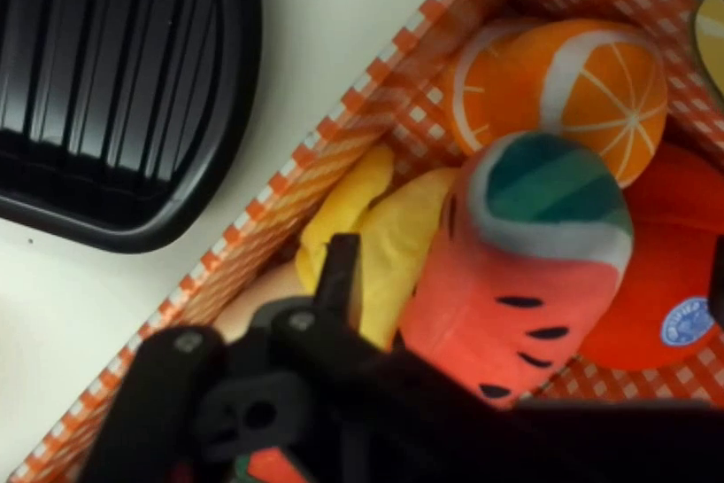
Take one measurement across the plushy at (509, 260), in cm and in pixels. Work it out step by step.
Actual span ≈ 4.5 cm
Opposite edges: (440, 226), (605, 309)
Span in pixels = √((605 - 440)² + (309 - 226)²) = 185 px
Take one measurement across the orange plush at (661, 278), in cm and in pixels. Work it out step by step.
Actual span ≈ 7.2 cm
Opposite edges: (616, 368), (717, 171)
Span in pixels = √((717 - 616)² + (368 - 171)²) = 221 px
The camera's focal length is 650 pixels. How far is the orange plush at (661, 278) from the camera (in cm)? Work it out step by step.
Distance from the camera = focal length × actual span / span in pixels = 650 × 7.2 / 221 = 21.2 cm
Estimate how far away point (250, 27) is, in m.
0.241
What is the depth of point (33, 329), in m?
0.311
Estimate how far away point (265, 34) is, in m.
0.269
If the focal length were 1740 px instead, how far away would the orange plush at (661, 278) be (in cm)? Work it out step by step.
Distance from the camera = focal length × actual span / span in pixels = 1740 × 7.2 / 221 = 56.7 cm
